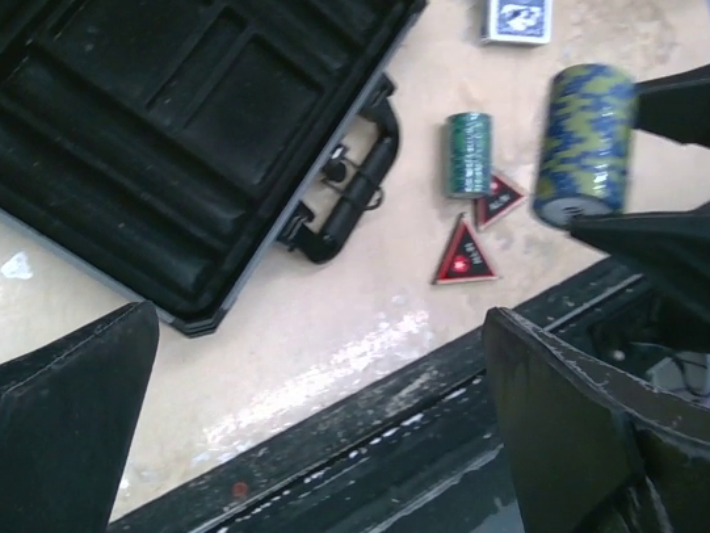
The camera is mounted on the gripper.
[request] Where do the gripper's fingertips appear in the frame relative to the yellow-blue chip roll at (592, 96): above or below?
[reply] below
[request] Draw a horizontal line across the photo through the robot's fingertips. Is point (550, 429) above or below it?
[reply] below
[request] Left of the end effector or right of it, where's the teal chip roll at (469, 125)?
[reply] right
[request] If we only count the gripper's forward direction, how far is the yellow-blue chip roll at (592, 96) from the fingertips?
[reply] 12.4cm
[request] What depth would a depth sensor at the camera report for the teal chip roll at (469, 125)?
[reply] 46.9cm
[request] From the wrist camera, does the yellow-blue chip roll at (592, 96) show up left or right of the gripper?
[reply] right
